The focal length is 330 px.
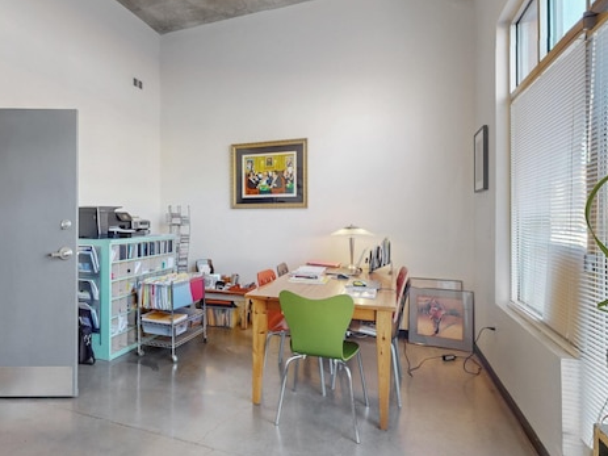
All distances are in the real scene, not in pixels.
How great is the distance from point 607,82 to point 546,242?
95cm

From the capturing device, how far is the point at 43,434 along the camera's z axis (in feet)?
6.49

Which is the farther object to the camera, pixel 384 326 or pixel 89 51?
pixel 89 51

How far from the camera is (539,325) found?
7.17 ft

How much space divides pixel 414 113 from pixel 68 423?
163 inches

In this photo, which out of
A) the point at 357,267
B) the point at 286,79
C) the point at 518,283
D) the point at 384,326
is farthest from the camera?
the point at 286,79

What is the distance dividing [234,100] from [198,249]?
6.78 feet

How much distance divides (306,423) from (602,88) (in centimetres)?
243

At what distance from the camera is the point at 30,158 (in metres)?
2.40

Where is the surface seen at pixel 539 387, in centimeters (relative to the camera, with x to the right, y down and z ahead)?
(131, 89, 200)

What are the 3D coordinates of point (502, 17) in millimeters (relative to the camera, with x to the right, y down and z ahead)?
(1515, -1627, 2707)

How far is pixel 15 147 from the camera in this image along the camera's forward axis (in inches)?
93.5

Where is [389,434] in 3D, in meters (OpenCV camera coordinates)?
(0.52, 1.30, 2.16)

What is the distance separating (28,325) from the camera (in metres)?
2.39

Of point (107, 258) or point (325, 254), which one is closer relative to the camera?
point (107, 258)

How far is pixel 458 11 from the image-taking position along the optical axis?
364 cm

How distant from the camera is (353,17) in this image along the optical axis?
3945 mm

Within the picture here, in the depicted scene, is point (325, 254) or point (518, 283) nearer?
point (518, 283)

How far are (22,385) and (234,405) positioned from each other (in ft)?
5.39

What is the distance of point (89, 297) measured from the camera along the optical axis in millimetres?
3060

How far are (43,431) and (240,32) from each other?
15.1 feet

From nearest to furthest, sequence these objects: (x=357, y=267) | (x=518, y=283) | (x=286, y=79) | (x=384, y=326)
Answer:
(x=384, y=326)
(x=518, y=283)
(x=357, y=267)
(x=286, y=79)

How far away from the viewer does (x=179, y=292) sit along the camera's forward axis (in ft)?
10.5
